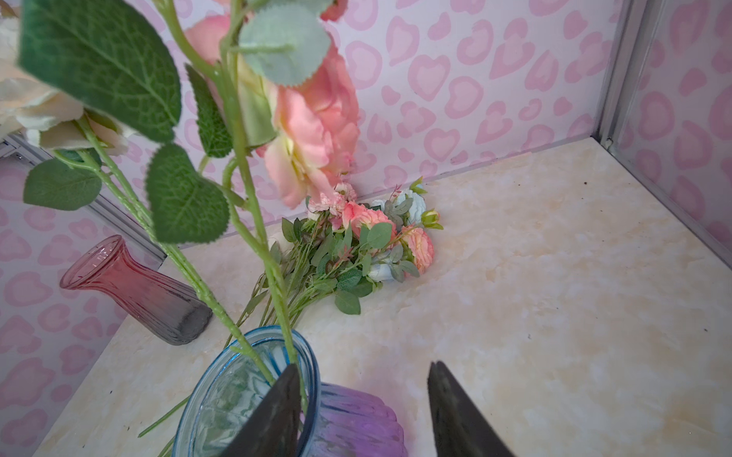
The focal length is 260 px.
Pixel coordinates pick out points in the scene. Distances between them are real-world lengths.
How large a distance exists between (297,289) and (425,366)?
0.863ft

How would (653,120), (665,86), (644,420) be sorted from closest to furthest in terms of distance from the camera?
(644,420) → (665,86) → (653,120)

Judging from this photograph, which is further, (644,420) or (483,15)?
(483,15)

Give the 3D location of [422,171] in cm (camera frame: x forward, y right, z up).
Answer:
(60.2, 12.9, 12.2)

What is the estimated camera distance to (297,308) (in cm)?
44.6

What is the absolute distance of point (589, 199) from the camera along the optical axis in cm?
41.0

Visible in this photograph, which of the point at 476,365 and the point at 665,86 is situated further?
the point at 665,86

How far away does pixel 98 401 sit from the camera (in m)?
0.505

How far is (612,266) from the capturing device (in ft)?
1.109

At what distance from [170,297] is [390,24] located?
23.30 inches

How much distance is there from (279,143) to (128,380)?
68.5 cm

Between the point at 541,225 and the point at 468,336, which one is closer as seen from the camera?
the point at 468,336

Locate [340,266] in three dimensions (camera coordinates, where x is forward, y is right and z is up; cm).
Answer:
(43.4, -4.3, -6.1)

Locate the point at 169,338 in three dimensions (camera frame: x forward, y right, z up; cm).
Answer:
(49.4, -38.0, -20.0)

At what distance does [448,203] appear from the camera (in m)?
0.508

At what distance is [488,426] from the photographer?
6.6cm

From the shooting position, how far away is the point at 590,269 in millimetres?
345

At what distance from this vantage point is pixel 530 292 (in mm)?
353

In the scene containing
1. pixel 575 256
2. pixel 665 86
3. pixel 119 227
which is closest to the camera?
pixel 575 256

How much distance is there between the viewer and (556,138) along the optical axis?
0.533m

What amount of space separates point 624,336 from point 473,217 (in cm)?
23.9

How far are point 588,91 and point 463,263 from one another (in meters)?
0.378

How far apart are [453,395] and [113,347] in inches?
33.08
